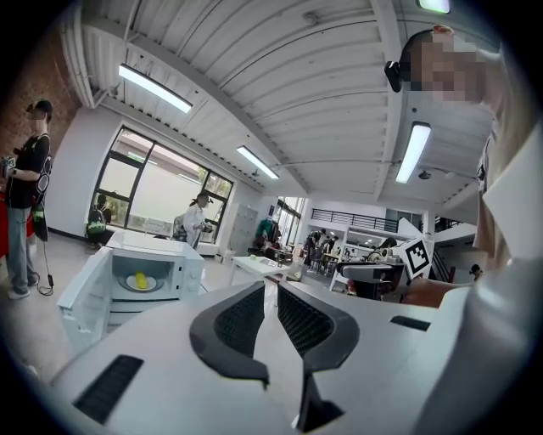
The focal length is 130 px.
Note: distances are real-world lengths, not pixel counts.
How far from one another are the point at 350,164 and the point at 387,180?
0.97 meters

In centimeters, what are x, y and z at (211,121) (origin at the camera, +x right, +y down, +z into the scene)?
(-111.6, -181.7, 193.8)

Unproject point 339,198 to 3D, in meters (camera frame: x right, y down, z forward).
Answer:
(2.017, -0.605, 3.500)

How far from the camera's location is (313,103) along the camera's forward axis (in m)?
1.25

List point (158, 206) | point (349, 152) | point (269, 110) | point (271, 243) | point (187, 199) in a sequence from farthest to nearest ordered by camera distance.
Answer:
point (271, 243)
point (187, 199)
point (158, 206)
point (349, 152)
point (269, 110)

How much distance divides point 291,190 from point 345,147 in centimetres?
248.0

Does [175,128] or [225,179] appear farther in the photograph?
[225,179]

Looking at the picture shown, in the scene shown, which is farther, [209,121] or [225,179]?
[225,179]

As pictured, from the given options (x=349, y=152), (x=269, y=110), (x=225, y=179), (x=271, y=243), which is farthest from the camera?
(x=271, y=243)

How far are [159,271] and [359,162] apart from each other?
2884 millimetres

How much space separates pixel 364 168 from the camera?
2.17 meters

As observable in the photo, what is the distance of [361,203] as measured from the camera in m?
3.14

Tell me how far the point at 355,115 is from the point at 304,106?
68.1 centimetres

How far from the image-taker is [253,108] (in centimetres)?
153.2

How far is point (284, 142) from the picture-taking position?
215.8 cm

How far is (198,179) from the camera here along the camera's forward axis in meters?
3.33

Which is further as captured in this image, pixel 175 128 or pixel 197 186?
pixel 197 186

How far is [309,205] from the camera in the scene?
5.13m

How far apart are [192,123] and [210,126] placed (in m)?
0.44

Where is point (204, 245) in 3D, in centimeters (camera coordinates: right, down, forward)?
(-188.8, 77.0, 336.9)

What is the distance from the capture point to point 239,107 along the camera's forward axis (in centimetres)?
153.4

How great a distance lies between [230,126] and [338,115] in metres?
1.83

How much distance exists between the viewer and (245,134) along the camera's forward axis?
2.19 metres
